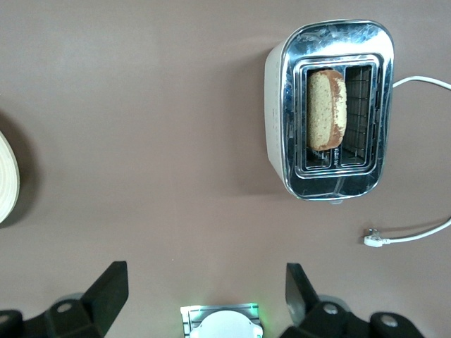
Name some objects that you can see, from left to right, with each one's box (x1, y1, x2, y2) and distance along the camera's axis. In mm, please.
- white plate: [0, 132, 20, 223], 540 mm
- silver toaster: [265, 20, 394, 203], 353 mm
- bread slice: [307, 70, 347, 151], 354 mm
- white power cord: [364, 76, 451, 247], 622 mm

